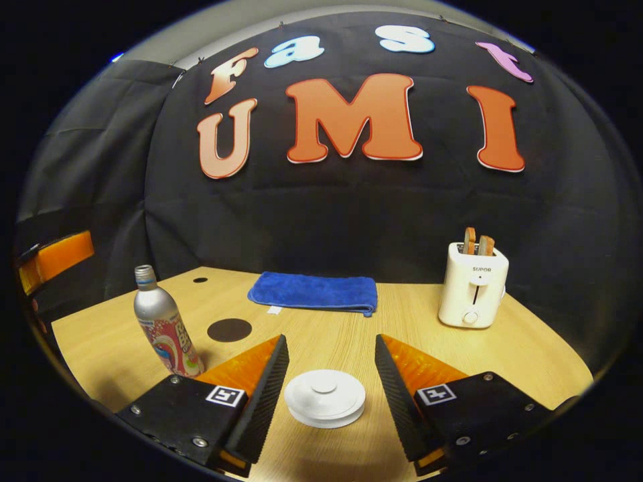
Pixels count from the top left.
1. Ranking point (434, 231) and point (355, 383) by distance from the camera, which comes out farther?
Point (434, 231) is further.
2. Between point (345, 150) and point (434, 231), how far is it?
Around 318 mm, point to point.
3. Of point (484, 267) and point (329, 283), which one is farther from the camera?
Point (329, 283) is deeper.
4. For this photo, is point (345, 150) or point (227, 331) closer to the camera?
It's point (227, 331).
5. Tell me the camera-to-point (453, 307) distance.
That's 315 mm.
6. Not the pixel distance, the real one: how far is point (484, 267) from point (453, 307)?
102 mm or so.
